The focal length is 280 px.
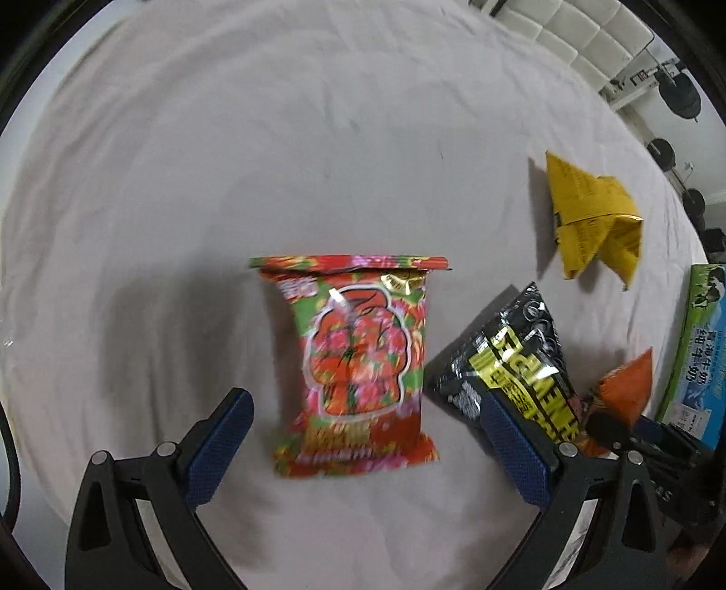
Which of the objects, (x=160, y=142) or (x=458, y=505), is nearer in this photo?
(x=160, y=142)

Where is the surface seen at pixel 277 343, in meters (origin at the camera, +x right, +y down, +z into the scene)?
(-0.043, 0.017, 0.130)

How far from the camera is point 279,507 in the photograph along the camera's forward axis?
0.444 feet

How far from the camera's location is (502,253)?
0.139 metres

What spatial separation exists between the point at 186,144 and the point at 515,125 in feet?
0.685

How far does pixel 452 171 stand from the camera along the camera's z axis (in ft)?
0.442

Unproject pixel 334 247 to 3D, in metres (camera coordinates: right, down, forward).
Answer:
(-0.015, -0.029, 0.131)

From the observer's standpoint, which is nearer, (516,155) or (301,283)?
(301,283)

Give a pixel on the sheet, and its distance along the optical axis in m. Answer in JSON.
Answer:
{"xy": [227, 159], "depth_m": 0.122}

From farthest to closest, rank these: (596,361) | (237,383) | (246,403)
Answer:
1. (596,361)
2. (237,383)
3. (246,403)

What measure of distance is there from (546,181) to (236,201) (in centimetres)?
19.0

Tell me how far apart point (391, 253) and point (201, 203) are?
0.343ft

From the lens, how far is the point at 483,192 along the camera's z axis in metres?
0.137

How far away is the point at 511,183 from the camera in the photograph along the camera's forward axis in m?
0.138

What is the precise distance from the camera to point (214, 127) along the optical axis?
0.119 m

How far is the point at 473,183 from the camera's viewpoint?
0.136 m

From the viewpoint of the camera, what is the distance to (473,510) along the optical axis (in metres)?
0.146

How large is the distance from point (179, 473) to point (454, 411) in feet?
0.438
